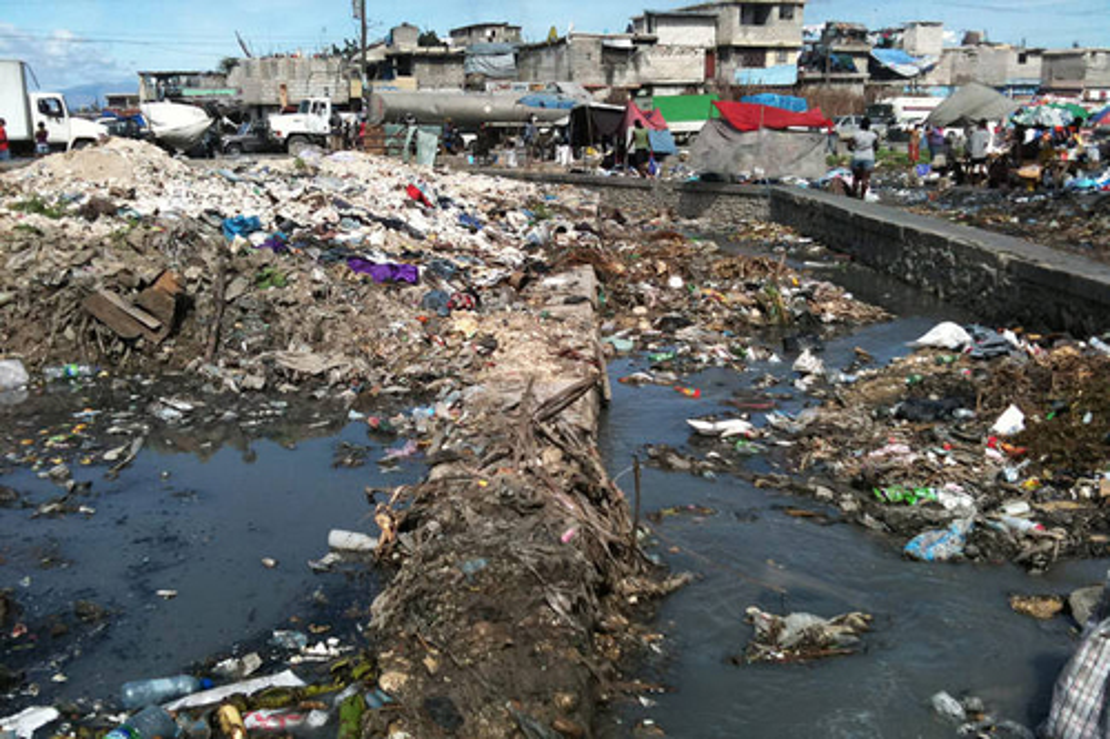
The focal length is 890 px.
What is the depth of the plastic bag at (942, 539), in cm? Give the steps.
Edges: (903, 552), (973, 525)
True size: about 34.3 cm
Apparent size = sqrt((973 - 903)^2 + (552 - 525)^2) = 75 px
Depth = focal length * true size / apparent size = 890 * 34.3 / 75 = 407.0 cm
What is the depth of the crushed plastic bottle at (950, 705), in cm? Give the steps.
Edges: (931, 696), (965, 719)
True size: about 13.7 cm
Apparent size = sqrt((965 - 931)^2 + (719 - 696)^2) = 41 px
Depth = focal length * true size / apparent size = 890 * 13.7 / 41 = 297.4 cm
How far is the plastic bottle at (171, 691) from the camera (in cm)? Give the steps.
Edges: (120, 698), (211, 681)
True size: about 31.2 cm
Apparent size = sqrt((211 - 120)^2 + (698 - 681)^2) = 93 px
Depth = focal length * true size / apparent size = 890 * 31.2 / 93 = 298.6 cm
